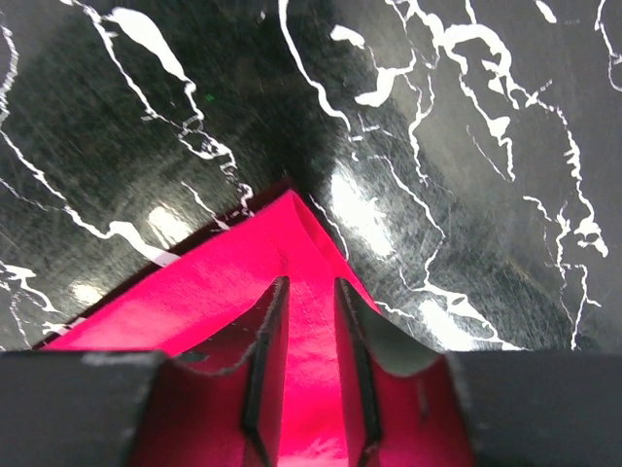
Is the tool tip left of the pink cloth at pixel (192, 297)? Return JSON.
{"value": false}
